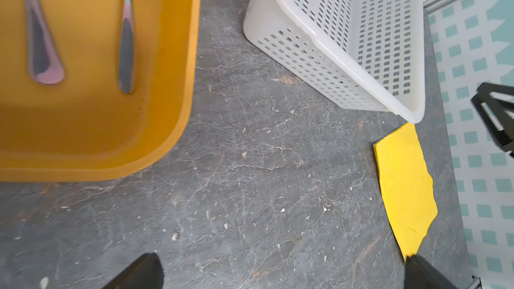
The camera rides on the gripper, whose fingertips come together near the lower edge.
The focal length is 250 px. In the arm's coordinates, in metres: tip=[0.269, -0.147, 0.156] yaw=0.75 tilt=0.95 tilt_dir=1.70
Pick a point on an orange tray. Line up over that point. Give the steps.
Orange tray: at (0, 127)
Spot straight below the gripper: (162, 233)
Error right in the image ~ -0.102 m
Error up in the image ~ 0.065 m
Image right, in the arm's axes = (cos(yaw), sin(yaw)) = (cos(0.75), sin(0.75)) = (0.732, 0.682)
Image up, in the arm's axes = (-sin(yaw), cos(yaw)) = (-0.682, 0.732)
Move = error right * image right + error up * image up = -0.102 * (0.732, 0.682) + 0.065 * (-0.682, 0.732) = (-0.119, -0.022) m
Target = tip + move = (0.269, -0.147) + (-0.119, -0.022) = (0.150, -0.169) m
Length of the move = sqrt((-0.119)**2 + (-0.022)**2) = 0.121 m
Lined up already (within 0.02 m)? 0.121 >= 0.02, so no
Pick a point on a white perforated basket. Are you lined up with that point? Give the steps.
White perforated basket: at (334, 15)
Spot straight below the gripper: (162, 233)
Error right in the image ~ 0.229 m
Error up in the image ~ 0.295 m
Image right, in the arm's axes = (cos(yaw), sin(yaw)) = (cos(0.75), sin(0.75)) = (0.732, 0.682)
Image up, in the arm's axes = (-sin(yaw), cos(yaw)) = (-0.682, 0.732)
Move = error right * image right + error up * image up = 0.229 * (0.732, 0.682) + 0.295 * (-0.682, 0.732) = (-0.034, 0.372) m
Target = tip + move = (0.269, -0.147) + (-0.034, 0.372) = (0.235, 0.225) m
Length of the move = sqrt((-0.034)**2 + 0.372**2) = 0.374 m
Lined up (within 0.02 m)? 0.374 >= 0.02, so no
